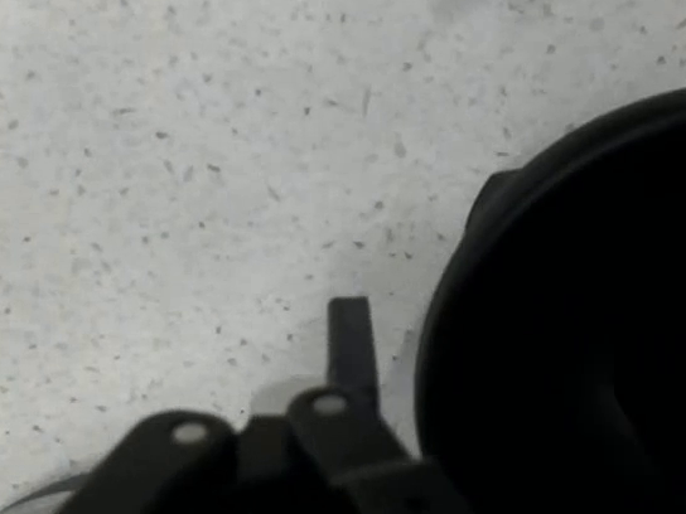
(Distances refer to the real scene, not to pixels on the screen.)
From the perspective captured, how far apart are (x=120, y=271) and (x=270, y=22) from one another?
0.247ft

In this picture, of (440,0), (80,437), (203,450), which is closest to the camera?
(203,450)

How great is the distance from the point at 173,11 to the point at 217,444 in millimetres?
124

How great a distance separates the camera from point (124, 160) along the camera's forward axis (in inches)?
8.78

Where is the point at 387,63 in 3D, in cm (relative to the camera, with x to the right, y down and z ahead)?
(1.0, -4.5, 21.4)

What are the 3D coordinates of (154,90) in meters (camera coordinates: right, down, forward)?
(-0.044, -0.039, 0.215)

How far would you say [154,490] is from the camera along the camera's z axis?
106mm

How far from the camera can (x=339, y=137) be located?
221 mm

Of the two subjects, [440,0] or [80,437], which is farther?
[80,437]

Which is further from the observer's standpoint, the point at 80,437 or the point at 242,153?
the point at 80,437

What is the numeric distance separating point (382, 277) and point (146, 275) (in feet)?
0.200

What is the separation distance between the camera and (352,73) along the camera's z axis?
0.215 metres

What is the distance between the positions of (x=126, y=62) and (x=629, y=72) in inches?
4.61

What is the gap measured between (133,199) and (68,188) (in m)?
0.016

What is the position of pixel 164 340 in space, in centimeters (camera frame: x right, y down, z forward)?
(-4.8, 2.2, 24.5)

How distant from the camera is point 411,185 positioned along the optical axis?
227mm

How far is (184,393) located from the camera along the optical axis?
0.253 m

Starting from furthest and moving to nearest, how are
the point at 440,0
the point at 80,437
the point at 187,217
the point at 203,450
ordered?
1. the point at 80,437
2. the point at 187,217
3. the point at 440,0
4. the point at 203,450

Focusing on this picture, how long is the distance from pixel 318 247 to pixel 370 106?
39 millimetres

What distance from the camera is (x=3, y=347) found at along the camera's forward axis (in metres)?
0.245

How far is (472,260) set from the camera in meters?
0.171

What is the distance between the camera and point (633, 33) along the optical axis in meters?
0.212

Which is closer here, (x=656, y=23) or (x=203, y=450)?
(x=203, y=450)
